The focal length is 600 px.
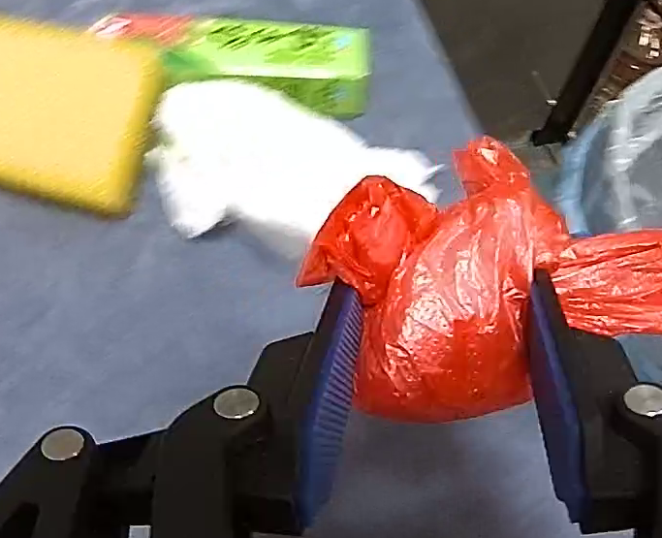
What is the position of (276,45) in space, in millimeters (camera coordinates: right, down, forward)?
(-30, -113, 291)

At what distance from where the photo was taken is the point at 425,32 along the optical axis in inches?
13.86

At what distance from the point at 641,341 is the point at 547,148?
3.594 feet

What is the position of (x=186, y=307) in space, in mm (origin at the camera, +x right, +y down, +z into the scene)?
(-62, 18, 251)

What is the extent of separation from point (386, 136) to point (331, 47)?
0.181 ft

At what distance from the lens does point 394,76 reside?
0.328m

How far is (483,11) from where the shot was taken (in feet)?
2.808

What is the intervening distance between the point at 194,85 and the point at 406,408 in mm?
197

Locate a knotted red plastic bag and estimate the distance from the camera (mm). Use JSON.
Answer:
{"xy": [458, 319], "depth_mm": 107}

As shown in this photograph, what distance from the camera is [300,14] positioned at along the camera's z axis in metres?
0.349

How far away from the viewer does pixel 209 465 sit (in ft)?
0.241

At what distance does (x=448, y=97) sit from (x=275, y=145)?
5.17 inches

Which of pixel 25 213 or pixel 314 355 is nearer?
pixel 314 355

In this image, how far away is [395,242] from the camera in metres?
0.113

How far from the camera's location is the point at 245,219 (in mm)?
224

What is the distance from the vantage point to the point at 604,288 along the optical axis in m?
0.125

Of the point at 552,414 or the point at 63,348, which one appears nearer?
the point at 552,414

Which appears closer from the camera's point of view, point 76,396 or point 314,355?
point 314,355
